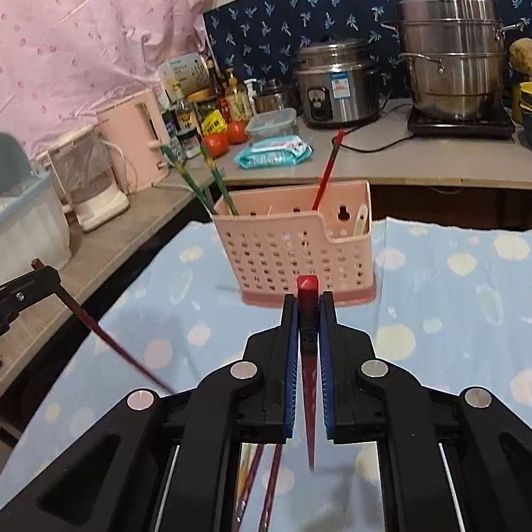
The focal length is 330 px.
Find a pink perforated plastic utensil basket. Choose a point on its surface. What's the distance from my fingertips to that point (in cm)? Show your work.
Where the fingertips would meet: at (312, 314), depth ≈ 12.9 cm
Pink perforated plastic utensil basket: at (275, 240), depth ≈ 38.5 cm
Forward = object depth - fingertip depth = 38.5 - 12.9 = 25.6 cm
Right of the fingertips ≈ -4.0 cm
Down from the fingertips ≈ -1.5 cm
Distance = √(forward² + right² + down²) = √(25.6² + (-4.0)² + (-1.5)²) = 26.0 cm
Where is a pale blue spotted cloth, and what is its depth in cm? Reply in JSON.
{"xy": [467, 306], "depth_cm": 38.0}
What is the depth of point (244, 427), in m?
0.061
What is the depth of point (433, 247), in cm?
49.0
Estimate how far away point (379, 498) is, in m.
0.212
